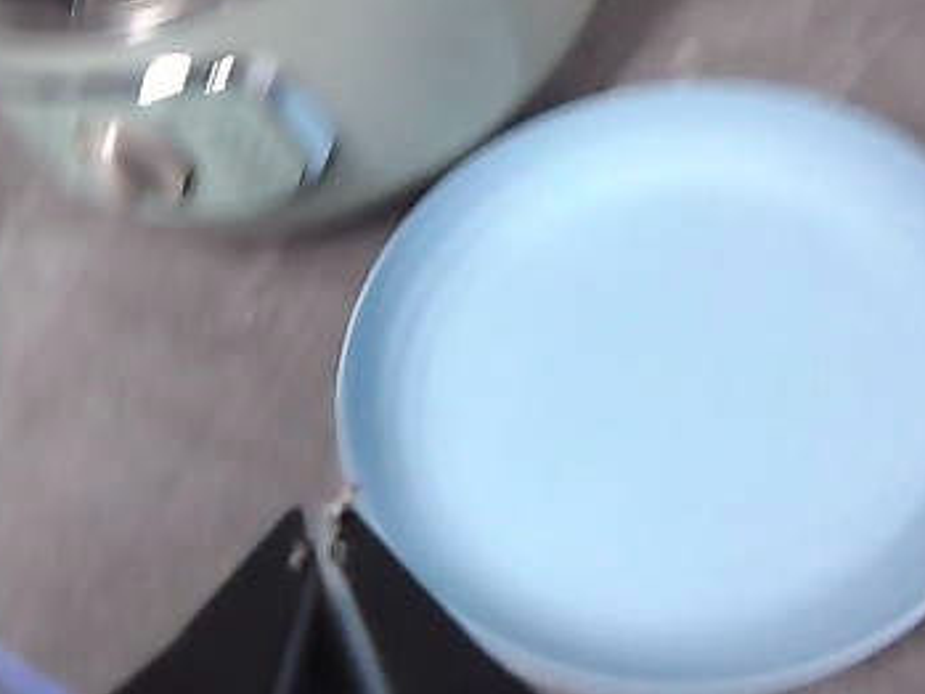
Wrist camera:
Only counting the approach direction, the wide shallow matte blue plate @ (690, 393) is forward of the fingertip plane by 0.22 metres.
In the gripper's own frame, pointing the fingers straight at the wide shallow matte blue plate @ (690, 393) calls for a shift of 0.11 metres to the right and 0.09 metres down.
